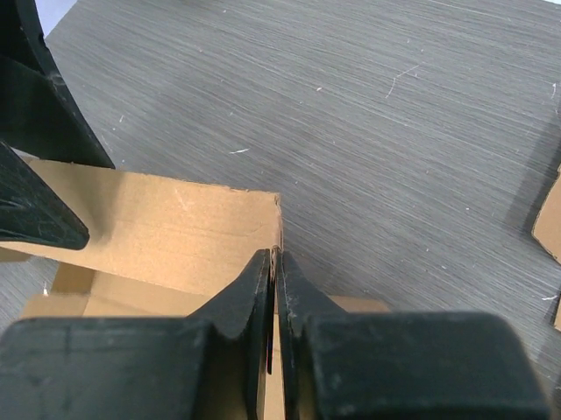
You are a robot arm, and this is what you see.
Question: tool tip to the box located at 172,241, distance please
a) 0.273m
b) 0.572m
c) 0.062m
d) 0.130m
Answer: c

